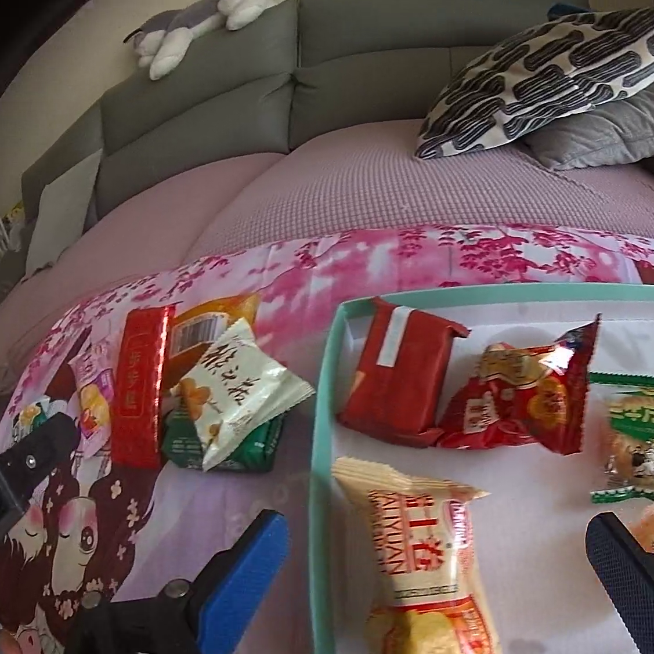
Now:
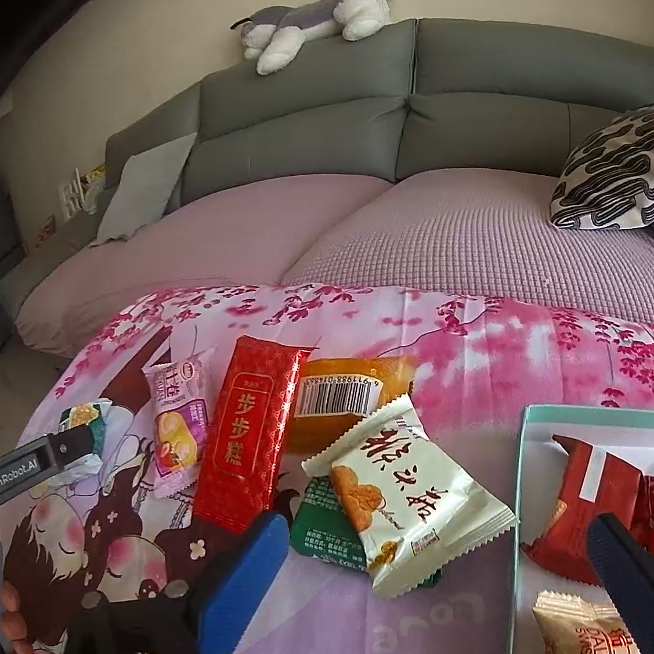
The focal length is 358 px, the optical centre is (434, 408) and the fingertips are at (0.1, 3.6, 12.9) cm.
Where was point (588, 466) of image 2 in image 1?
[386, 335]
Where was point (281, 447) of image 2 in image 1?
[161, 384]
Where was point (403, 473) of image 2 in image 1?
[227, 372]
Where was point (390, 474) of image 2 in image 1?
[219, 376]
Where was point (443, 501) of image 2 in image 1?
[256, 387]
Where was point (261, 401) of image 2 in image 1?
[144, 353]
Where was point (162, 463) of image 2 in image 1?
[86, 427]
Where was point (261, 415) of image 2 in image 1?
[145, 363]
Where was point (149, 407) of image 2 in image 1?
[76, 391]
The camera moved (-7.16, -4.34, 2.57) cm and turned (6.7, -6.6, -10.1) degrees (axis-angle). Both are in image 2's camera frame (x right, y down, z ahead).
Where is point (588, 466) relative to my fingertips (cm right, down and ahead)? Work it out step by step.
Match in image 1: (386, 335)
Lens distortion: too large to triangulate
Depth ≈ 16.5 cm
Right of the camera ≈ 7.7 cm
Down from the camera ≈ 2.9 cm
From the fingertips = (right, down, depth) − fingertips = (7.7, 2.9, 16.5) − (0.1, 3.6, 12.9) = (7.6, -0.7, 3.6) cm
Between the fingers? no
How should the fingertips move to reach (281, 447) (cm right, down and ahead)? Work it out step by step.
Match in image 1: (161, 384)
Lens distortion: too large to triangulate
Depth ≈ 18.1 cm
Right of the camera ≈ -8.3 cm
Down from the camera ≈ 2.1 cm
From the fingertips = (right, down, depth) − fingertips = (-8.3, 2.1, 18.1) − (0.1, 3.6, 12.9) = (-8.4, -1.5, 5.2) cm
Between the fingers? no
